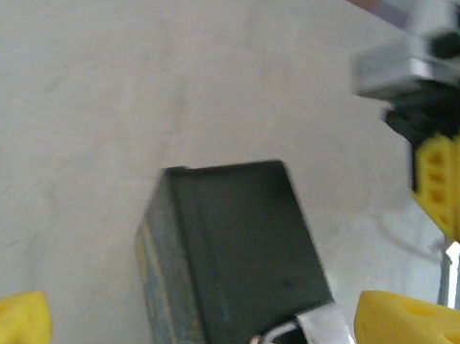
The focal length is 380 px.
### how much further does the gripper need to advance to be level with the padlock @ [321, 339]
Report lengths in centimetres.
7.1 centimetres

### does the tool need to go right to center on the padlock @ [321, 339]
yes

